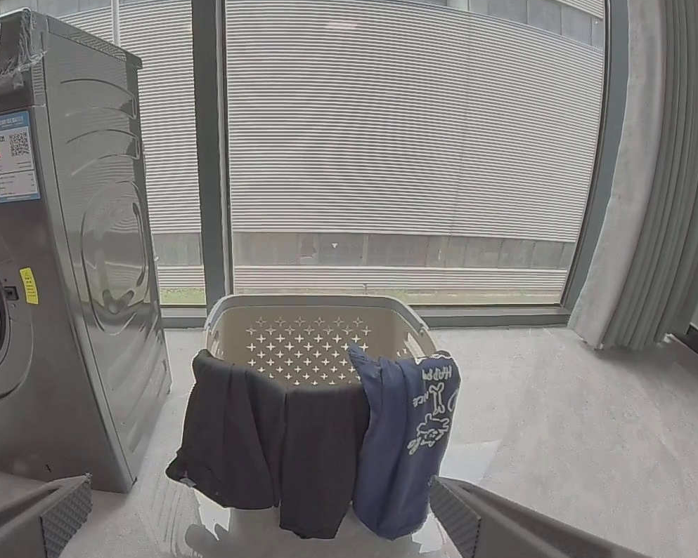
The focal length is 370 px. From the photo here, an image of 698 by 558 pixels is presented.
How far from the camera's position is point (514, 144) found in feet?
4.25

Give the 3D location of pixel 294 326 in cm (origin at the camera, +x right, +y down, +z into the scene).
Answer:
(-10.9, 9.7, 74.6)

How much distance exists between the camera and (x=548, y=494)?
0.73 meters

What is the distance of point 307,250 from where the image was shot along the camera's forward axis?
1284 millimetres

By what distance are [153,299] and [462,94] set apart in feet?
3.79

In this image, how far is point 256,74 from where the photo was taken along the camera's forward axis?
102.6 centimetres

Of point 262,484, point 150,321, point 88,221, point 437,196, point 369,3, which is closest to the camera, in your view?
point 88,221

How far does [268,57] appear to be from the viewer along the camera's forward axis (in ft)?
3.33

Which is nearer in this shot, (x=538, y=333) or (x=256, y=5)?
(x=256, y=5)

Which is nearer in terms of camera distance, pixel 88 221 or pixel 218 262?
pixel 88 221

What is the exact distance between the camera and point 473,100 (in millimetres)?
1202

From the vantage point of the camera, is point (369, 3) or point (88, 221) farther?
point (369, 3)

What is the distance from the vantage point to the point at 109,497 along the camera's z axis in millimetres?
552

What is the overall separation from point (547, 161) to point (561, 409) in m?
0.89

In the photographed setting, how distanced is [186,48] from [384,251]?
937mm

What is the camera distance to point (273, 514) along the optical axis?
614 mm

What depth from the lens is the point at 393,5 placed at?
1.03 metres

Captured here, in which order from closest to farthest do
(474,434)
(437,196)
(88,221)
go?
(88,221) → (474,434) → (437,196)

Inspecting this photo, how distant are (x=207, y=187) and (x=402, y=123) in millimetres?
663

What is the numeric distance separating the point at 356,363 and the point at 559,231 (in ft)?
4.38

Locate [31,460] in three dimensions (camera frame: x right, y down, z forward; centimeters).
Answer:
(-60.3, 36.5, 48.9)

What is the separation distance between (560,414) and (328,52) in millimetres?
1266

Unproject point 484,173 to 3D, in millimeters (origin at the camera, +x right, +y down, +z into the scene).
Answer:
(496, -374, 1313)
